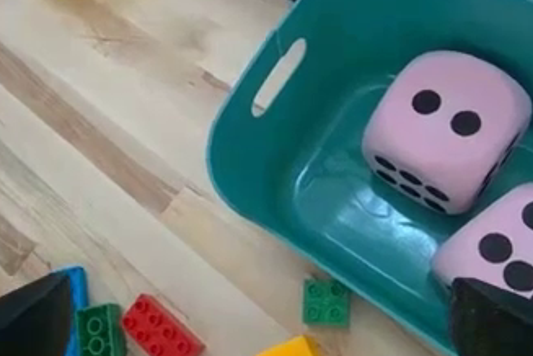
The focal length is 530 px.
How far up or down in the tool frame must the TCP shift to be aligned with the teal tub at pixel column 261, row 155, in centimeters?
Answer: 4.5 cm down
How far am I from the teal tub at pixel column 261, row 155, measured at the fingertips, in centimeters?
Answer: approximately 28.0 cm
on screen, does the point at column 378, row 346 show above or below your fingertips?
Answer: below
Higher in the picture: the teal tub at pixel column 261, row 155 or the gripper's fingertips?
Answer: the teal tub at pixel column 261, row 155
